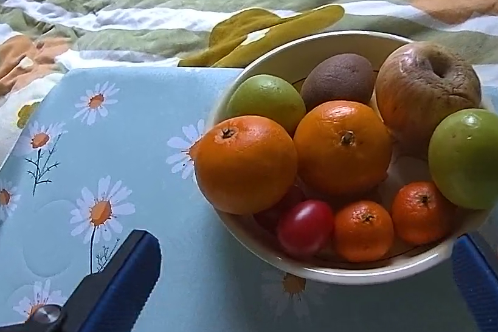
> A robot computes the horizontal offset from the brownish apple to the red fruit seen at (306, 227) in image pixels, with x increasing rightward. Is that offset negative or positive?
negative
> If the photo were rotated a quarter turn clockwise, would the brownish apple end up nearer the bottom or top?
bottom
